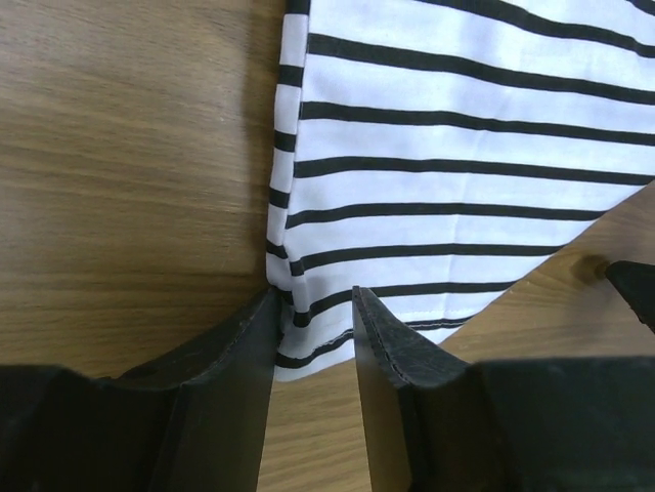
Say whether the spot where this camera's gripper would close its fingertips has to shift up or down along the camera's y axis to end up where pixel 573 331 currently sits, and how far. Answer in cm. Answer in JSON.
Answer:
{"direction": "down", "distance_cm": 4.4}

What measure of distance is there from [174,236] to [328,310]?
2.56 inches

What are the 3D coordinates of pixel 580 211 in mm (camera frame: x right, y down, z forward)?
(120, -19, 190)

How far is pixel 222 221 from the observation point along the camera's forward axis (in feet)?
0.440

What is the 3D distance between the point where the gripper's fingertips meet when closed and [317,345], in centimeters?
2.6

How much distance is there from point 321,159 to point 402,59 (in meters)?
0.041

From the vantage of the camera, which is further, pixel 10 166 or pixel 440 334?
pixel 440 334

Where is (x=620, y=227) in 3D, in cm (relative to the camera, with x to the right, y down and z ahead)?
(21.3, -1.8, 29.1)

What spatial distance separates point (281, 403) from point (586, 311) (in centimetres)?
25.3

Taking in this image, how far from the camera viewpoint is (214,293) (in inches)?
5.53

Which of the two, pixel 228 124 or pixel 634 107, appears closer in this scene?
pixel 228 124

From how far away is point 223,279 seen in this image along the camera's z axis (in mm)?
141

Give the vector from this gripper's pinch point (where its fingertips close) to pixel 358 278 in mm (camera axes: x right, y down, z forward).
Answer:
(17, -5, 15)

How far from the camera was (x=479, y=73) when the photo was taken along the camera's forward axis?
14.4cm

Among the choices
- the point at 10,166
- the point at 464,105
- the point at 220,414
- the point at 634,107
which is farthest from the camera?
the point at 634,107

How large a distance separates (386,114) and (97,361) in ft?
0.407

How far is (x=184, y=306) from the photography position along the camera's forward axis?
0.136 metres

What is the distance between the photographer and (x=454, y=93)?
144 mm

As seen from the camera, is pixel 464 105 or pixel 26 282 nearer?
pixel 26 282

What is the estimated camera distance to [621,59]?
16.5 centimetres

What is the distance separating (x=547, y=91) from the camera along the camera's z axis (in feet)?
0.522

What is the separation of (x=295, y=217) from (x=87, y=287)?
68 millimetres

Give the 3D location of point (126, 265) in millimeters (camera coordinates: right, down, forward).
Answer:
(-63, 4, 122)

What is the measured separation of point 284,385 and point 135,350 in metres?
0.063

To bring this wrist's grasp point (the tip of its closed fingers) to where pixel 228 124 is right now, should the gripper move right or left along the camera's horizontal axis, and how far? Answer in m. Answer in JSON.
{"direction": "left", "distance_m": 0.026}

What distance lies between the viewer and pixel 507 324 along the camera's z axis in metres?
0.247

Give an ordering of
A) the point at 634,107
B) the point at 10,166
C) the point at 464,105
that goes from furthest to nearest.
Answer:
the point at 634,107
the point at 464,105
the point at 10,166
